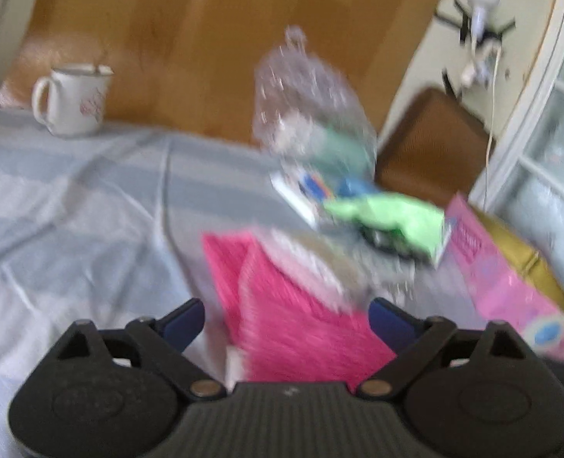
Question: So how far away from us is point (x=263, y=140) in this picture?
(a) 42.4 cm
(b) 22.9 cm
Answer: (a)

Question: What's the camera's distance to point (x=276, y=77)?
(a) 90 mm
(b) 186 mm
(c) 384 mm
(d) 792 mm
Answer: (c)

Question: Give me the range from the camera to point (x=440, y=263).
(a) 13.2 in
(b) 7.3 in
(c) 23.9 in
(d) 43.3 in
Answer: (a)

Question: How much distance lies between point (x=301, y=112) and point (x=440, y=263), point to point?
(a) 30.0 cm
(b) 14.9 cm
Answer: (a)

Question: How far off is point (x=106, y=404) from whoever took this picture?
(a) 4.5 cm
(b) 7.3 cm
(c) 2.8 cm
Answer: (a)

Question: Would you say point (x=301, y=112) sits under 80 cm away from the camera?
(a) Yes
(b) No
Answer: (a)

